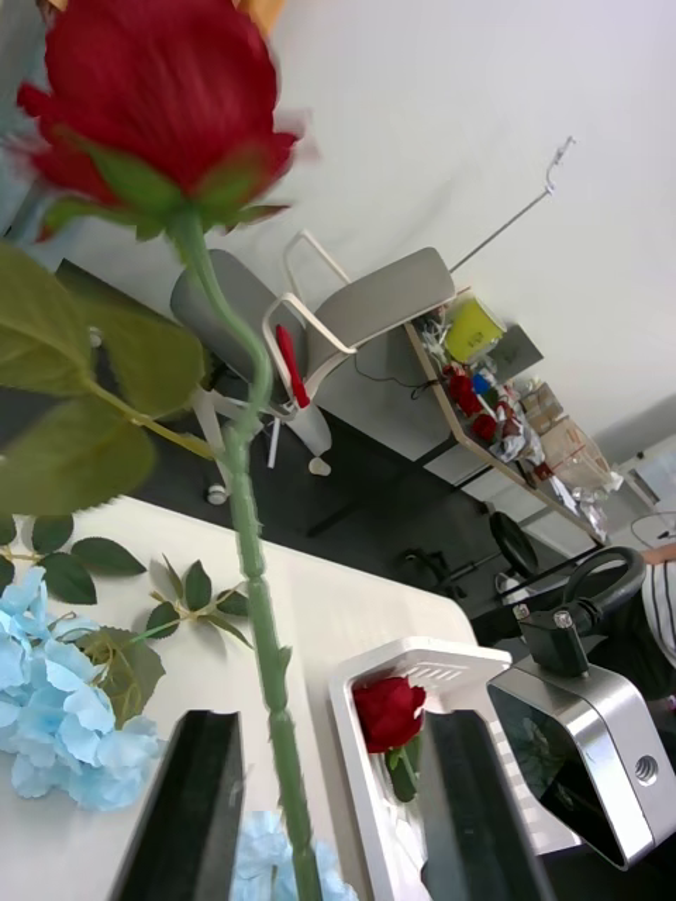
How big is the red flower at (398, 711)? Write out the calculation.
True size ≈ 6.6 cm
Edge pixels: (361, 721), (421, 706)
Size in the image = √((421 - 361)² + (721 - 706)²) = 62 px
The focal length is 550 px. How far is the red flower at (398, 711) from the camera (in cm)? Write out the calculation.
Distance = focal length · true size / size in the image = 550 · 6.6 / 62 = 58.5 cm
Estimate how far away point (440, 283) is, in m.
1.545
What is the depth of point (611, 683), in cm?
14.8
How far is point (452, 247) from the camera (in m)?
2.196
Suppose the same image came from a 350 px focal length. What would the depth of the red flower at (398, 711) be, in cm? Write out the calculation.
Distance = focal length · true size / size in the image = 350 · 6.6 / 62 = 37.3 cm
